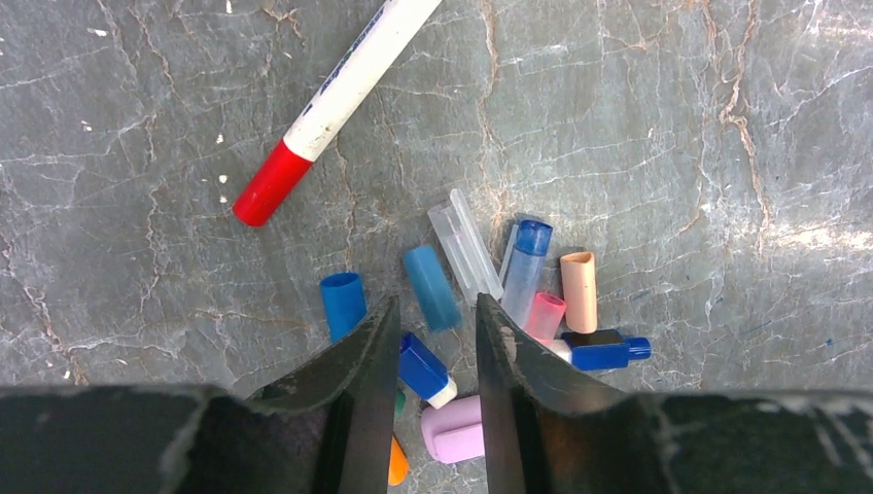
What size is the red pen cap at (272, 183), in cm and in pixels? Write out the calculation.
Actual span: about 3.0 cm
Edge pixels: (244, 223), (294, 154)
Apparent span = sqrt((294 - 244)^2 + (223 - 154)^2) = 85 px
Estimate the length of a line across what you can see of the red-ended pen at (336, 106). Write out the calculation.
Actual span: about 1.2 cm
Edge pixels: (317, 92), (349, 116)
Apparent span = sqrt((349 - 317)^2 + (116 - 92)^2) = 40 px
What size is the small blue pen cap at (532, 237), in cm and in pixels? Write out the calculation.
Actual span: about 1.2 cm
Edge pixels: (529, 254), (537, 221)
Apparent span = sqrt((537 - 529)^2 + (254 - 221)^2) = 34 px
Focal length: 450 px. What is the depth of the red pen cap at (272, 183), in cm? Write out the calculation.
Depth = focal length * actual span / apparent span = 450 * 3.0 / 85 = 15.9 cm
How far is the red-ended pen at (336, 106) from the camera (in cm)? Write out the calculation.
Depth = focal length * actual span / apparent span = 450 * 1.2 / 40 = 13.5 cm
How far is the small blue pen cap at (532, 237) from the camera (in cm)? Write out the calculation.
Depth = focal length * actual span / apparent span = 450 * 1.2 / 34 = 15.9 cm
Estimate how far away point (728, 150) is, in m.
0.167
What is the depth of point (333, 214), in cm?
16.1
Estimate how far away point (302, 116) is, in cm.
14.3
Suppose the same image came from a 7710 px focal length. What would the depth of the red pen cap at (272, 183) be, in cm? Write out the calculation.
Depth = focal length * actual span / apparent span = 7710 * 3.0 / 85 = 272.1 cm
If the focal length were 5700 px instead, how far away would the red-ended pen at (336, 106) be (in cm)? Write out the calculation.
Depth = focal length * actual span / apparent span = 5700 * 1.2 / 40 = 171.0 cm
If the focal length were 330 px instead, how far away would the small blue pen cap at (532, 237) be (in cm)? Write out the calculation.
Depth = focal length * actual span / apparent span = 330 * 1.2 / 34 = 11.6 cm
